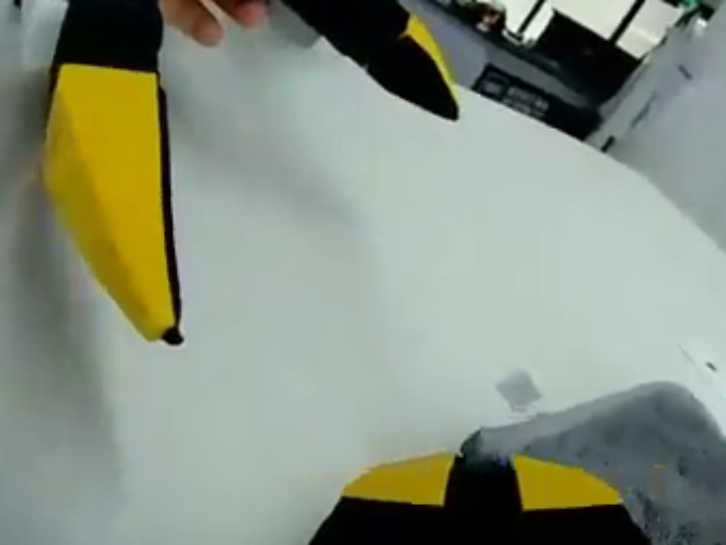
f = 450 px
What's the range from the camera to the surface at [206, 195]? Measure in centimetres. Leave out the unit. 18.5
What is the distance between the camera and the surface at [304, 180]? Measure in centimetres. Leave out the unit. 22.7
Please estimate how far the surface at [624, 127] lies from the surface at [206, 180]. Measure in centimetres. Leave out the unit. 244.2
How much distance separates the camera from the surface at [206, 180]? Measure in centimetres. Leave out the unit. 19.3
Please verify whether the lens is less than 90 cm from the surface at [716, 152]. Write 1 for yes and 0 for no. 0
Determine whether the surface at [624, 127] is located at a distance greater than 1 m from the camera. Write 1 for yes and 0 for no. 1
